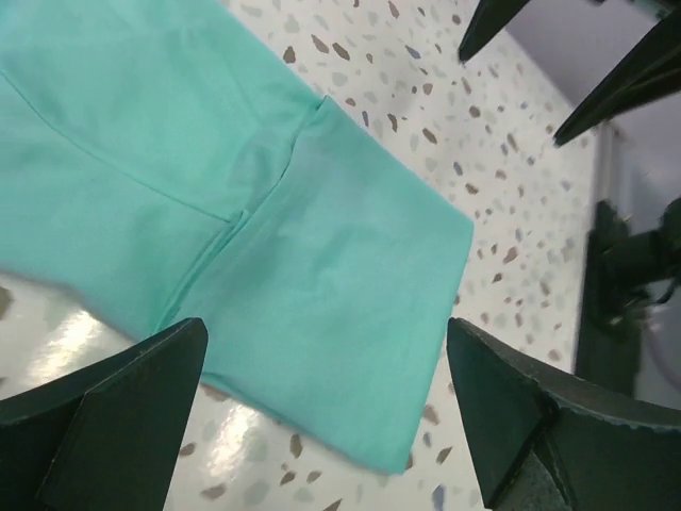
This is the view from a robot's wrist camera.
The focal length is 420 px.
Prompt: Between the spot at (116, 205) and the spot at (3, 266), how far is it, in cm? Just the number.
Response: 6.2

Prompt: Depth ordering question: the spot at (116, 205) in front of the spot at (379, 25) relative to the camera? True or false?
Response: True

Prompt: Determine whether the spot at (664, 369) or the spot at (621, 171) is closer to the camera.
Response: spot at (664, 369)

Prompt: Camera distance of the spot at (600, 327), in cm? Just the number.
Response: 49.0

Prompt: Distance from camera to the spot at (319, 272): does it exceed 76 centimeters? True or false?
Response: False

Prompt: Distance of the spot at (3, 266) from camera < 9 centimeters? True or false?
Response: False

